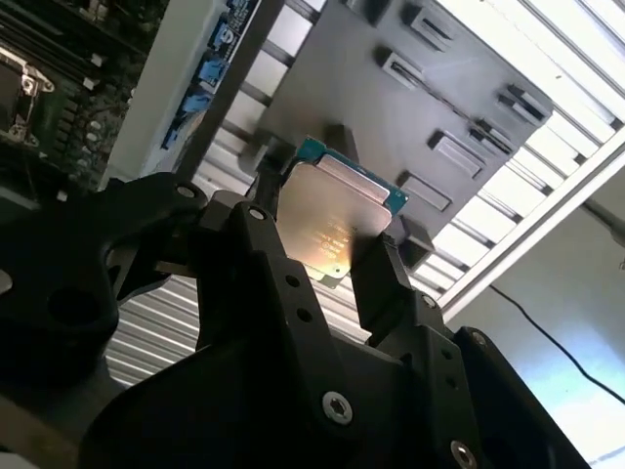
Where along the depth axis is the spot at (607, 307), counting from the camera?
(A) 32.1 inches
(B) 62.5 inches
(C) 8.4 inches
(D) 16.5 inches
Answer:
B
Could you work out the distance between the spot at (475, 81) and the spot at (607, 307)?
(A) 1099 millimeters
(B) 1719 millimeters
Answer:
B
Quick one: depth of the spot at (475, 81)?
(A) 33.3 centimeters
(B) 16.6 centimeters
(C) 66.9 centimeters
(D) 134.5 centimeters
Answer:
A
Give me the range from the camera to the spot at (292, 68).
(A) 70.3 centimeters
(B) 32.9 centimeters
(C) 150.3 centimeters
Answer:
B
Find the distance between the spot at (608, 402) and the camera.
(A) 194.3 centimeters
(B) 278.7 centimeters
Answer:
A
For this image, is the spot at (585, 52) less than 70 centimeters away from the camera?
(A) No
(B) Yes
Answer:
B
